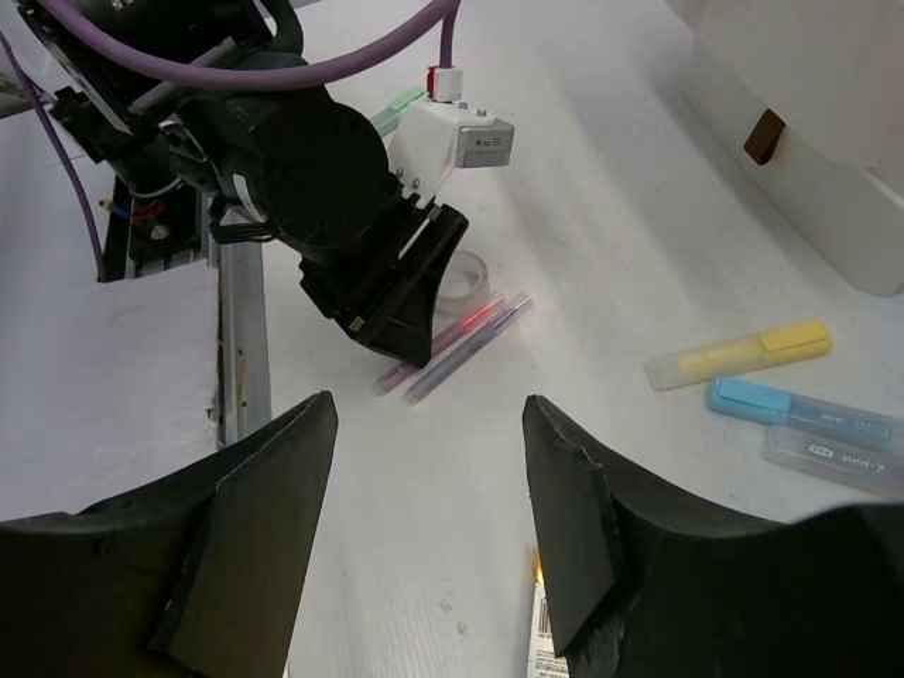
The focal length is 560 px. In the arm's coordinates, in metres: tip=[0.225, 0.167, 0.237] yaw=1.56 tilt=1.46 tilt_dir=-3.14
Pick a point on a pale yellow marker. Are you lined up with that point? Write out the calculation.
Pale yellow marker: at (808, 339)
Spot straight below the gripper: (496, 571)
Error right in the image ≈ 0.210 m
Error up in the image ≈ 0.131 m
Image right, in the arm's axes = (cos(yaw), sin(yaw)) = (cos(1.56), sin(1.56)) = (0.011, 1.000)
Image up, in the arm's axes = (-sin(yaw), cos(yaw)) = (-1.000, 0.011)
Move = error right × image right + error up × image up = 0.210 × (0.011, 1.000) + 0.131 × (-1.000, 0.011) = (-0.129, 0.211) m
New position = tip + move = (0.225, 0.167) + (-0.129, 0.211) = (0.096, 0.378) m
Length of the move = √((-0.129)² + 0.211²) = 0.247 m
Lined up (within 0.02 m)? 0.247 ≥ 0.02, so no
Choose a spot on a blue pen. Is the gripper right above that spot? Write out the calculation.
Blue pen: at (742, 399)
Spot straight below the gripper: (496, 571)
Error right in the image ≈ 0.160 m
Error up in the image ≈ 0.094 m
Image right, in the arm's axes = (cos(yaw), sin(yaw)) = (cos(1.56), sin(1.56)) = (0.011, 1.000)
Image up, in the arm's axes = (-sin(yaw), cos(yaw)) = (-1.000, 0.011)
Move = error right × image right + error up × image up = 0.160 × (0.011, 1.000) + 0.094 × (-1.000, 0.011) = (-0.092, 0.161) m
New position = tip + move = (0.225, 0.167) + (-0.092, 0.161) = (0.133, 0.328) m
Length of the move = √((-0.092)² + 0.161²) = 0.185 m
Lined up (within 0.02 m)? 0.185 ≥ 0.02, so no
